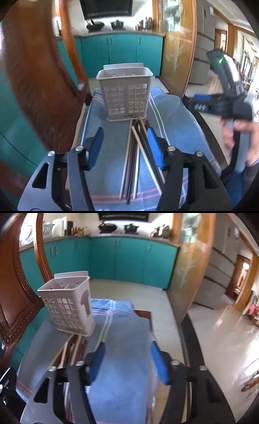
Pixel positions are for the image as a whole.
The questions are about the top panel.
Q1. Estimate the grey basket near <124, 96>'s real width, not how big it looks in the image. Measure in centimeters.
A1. I'd say 12.1 centimeters.

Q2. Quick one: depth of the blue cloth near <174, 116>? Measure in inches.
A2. Roughly 12.8 inches.

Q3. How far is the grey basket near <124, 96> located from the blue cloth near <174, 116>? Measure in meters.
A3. I'd say 0.206 meters.

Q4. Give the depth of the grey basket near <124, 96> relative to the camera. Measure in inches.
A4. The camera is 9.8 inches from the grey basket near <124, 96>.

